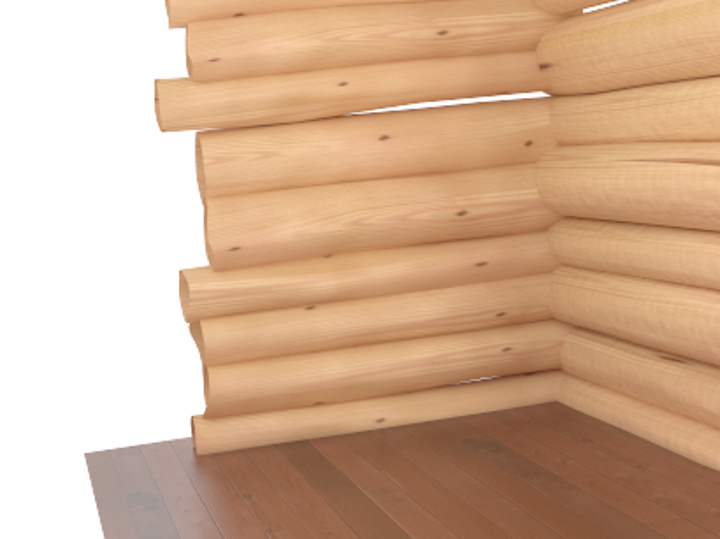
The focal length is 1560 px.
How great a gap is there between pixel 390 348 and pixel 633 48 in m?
2.64

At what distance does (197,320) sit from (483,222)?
1893 millimetres

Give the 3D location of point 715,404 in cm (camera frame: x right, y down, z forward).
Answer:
(179, 68, 782)

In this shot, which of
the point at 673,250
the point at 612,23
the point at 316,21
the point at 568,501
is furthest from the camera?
the point at 316,21

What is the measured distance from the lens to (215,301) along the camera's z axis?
9614 mm

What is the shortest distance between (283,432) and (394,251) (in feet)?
4.32

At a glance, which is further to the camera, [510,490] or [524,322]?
[524,322]

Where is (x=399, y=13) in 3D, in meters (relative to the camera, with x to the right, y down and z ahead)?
(0.25, -1.61, 9.70)

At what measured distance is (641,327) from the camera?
28.2 ft

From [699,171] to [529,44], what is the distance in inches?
104

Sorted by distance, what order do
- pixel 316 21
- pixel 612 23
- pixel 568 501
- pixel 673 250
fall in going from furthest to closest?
pixel 316 21
pixel 612 23
pixel 673 250
pixel 568 501

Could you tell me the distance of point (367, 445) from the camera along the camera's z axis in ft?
30.8

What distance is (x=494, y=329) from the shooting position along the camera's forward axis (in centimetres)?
1008

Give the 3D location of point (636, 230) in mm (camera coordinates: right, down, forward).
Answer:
(1565, -218, 8741)

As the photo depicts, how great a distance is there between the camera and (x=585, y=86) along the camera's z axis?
9.45 m

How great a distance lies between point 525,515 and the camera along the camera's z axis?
24.1 feet

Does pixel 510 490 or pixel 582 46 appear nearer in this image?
pixel 510 490

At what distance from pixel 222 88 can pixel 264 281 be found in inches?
47.7

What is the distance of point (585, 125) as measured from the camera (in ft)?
30.8

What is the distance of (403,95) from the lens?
32.2 feet

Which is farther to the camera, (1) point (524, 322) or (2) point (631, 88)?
(1) point (524, 322)

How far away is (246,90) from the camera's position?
956 centimetres

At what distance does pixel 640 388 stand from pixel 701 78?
1864mm
